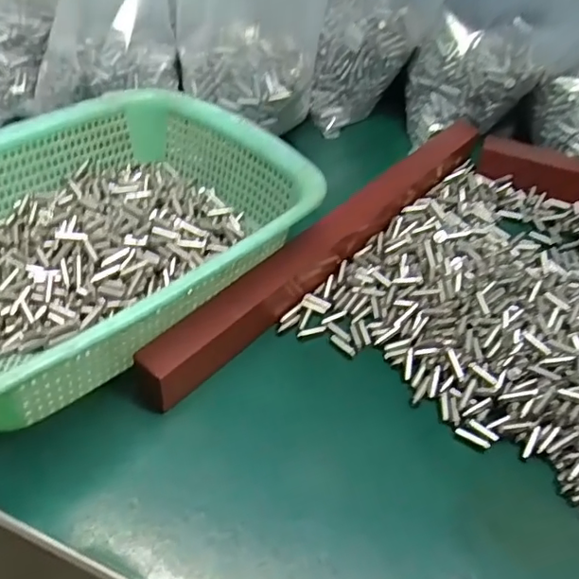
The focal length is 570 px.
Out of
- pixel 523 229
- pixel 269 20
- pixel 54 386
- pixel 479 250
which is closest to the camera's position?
pixel 54 386

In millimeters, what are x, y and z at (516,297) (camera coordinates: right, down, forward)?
(162, 6, 417)

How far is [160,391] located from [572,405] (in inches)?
9.93

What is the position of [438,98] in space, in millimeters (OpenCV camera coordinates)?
(143, -185, 563)

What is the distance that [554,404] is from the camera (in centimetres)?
36.2

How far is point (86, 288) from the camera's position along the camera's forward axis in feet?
1.199

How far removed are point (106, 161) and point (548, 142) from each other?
0.414 metres

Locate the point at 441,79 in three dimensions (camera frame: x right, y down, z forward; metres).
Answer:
(0.143, -0.199, 0.551)

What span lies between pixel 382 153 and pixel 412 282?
0.232m

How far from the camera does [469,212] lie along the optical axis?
50.5cm

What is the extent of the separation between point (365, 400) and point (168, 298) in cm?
15.3

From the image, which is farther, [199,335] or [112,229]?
[112,229]

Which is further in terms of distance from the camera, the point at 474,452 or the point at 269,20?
the point at 269,20

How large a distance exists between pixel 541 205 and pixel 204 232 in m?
0.310

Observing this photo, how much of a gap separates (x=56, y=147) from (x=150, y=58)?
0.134 metres

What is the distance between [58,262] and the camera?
1.241ft

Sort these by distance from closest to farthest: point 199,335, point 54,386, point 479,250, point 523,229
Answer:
point 54,386, point 199,335, point 479,250, point 523,229

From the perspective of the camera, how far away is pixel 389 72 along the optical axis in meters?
0.571

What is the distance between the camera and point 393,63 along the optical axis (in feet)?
1.851

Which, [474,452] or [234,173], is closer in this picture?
[474,452]

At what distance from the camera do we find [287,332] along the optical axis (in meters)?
0.403

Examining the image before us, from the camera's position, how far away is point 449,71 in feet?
1.790

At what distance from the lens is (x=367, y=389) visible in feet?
1.260
